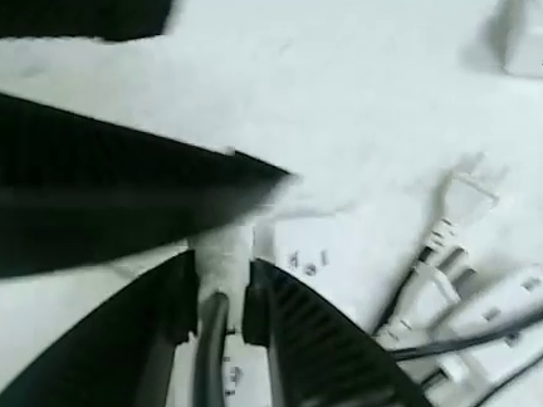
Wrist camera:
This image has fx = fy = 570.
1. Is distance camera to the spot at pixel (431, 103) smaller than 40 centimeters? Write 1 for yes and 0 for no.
1
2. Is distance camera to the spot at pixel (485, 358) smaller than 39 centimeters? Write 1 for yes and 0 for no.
1
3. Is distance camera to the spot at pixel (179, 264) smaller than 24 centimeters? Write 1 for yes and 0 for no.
1
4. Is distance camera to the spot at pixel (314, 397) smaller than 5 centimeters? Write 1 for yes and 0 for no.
0
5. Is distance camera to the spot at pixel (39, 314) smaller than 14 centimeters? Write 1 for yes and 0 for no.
0
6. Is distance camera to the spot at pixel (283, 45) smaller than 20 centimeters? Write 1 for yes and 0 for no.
0
